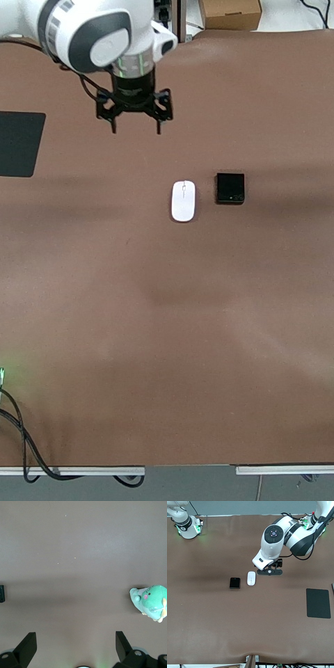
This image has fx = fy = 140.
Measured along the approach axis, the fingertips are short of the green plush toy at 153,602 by 29.1cm.
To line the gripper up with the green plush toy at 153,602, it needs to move 25.0cm right.
